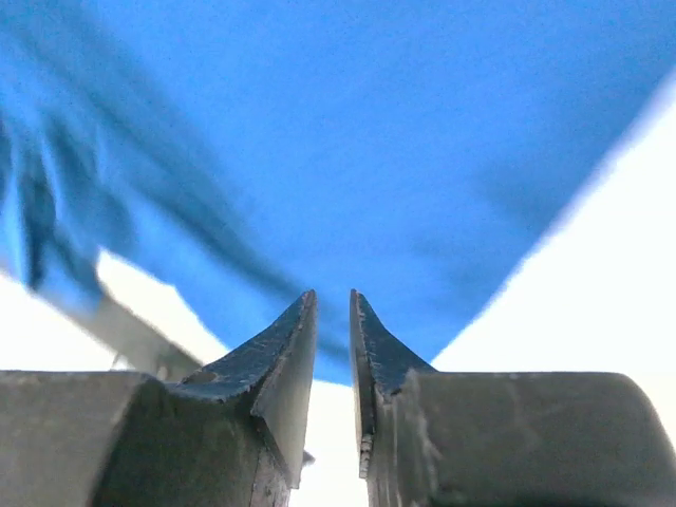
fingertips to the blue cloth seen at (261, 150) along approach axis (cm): 12.7
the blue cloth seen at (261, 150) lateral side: left
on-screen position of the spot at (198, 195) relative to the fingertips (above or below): above
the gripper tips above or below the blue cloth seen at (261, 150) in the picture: below
